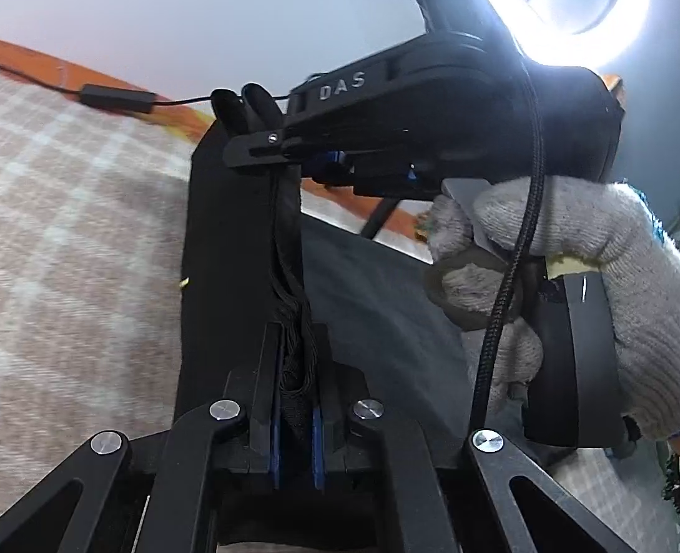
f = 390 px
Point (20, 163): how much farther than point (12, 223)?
Roughly 22 mm.

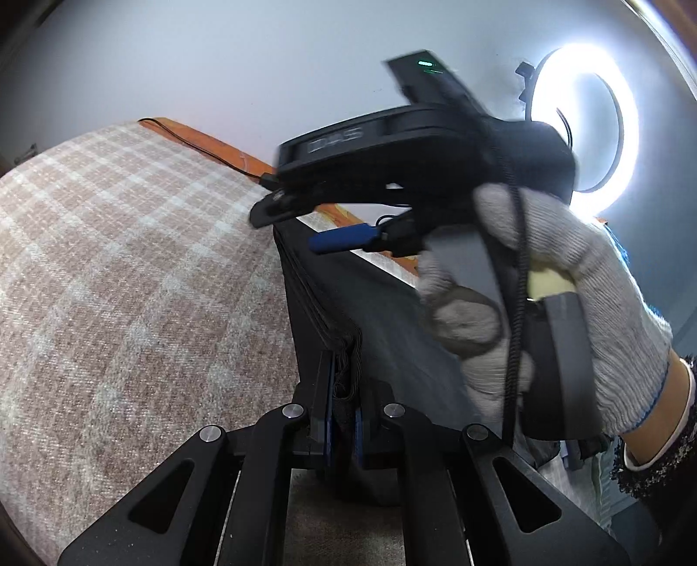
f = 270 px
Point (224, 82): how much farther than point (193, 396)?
Roughly 142 mm.

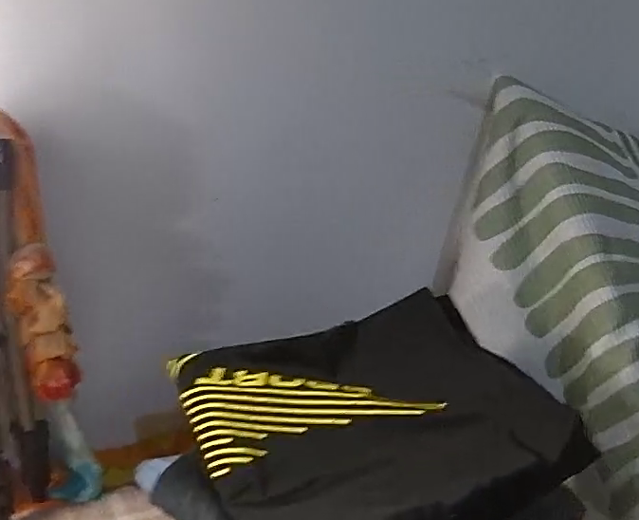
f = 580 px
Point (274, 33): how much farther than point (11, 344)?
Roughly 118 mm.

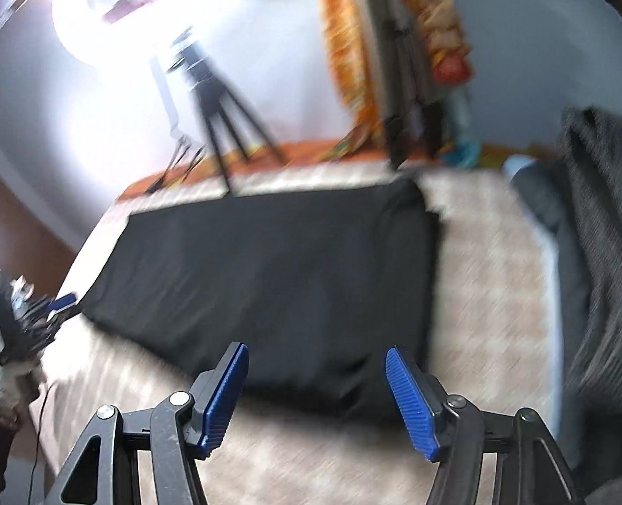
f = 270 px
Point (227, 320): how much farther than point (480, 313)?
Roughly 45 mm.

